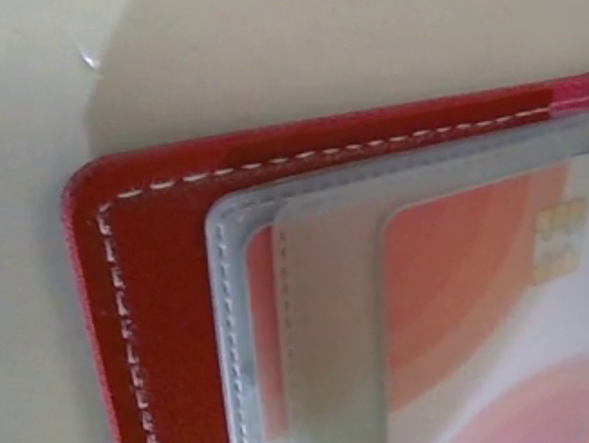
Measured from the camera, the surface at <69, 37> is 6.5 centimetres away.
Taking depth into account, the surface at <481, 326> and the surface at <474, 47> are 3.6 centimetres apart.
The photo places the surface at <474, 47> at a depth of 8.4 centimetres.
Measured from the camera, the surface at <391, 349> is 8.6 centimetres away.
